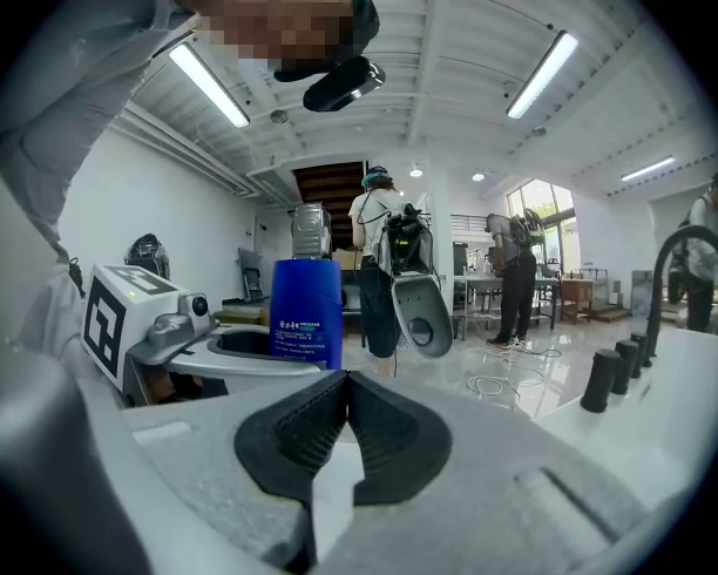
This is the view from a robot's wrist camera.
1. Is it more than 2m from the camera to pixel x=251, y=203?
Yes
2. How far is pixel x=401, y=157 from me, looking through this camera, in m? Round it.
Around 2.25m.
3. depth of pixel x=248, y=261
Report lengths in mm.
3186mm.
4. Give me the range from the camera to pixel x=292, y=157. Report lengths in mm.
Looks like 2230mm.
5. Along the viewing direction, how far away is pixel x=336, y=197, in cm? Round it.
Maybe 317cm.
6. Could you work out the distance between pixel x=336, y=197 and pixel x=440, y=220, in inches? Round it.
80in
